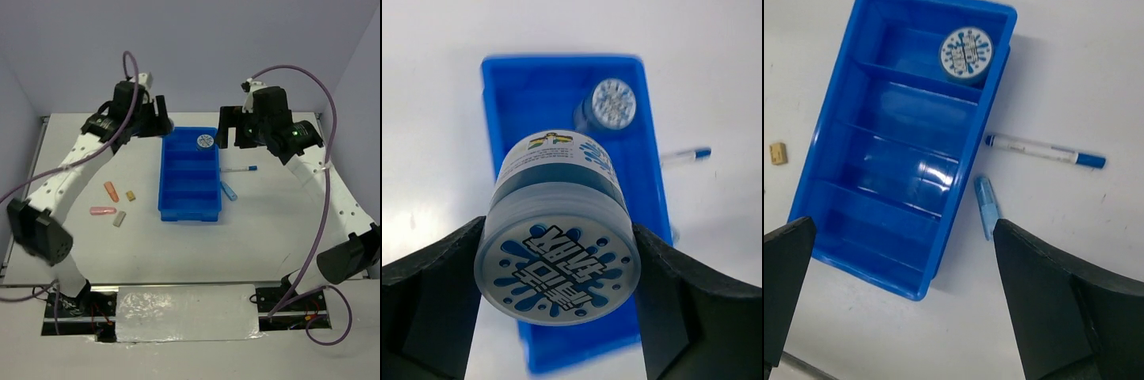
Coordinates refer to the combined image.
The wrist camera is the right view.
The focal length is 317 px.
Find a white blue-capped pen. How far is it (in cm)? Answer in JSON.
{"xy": [1045, 150], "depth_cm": 40.3}
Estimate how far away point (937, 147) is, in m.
0.44
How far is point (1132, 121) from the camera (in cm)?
38.3
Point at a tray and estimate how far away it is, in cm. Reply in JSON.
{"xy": [892, 155], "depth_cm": 45.5}
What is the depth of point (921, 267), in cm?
44.0
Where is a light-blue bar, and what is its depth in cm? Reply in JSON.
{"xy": [986, 205], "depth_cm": 41.2}
